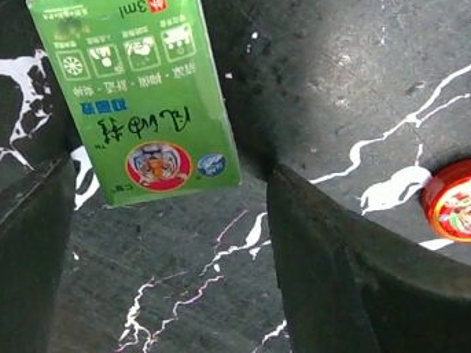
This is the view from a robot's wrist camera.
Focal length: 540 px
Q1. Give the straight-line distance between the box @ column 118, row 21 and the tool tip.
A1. ~5.7 centimeters.

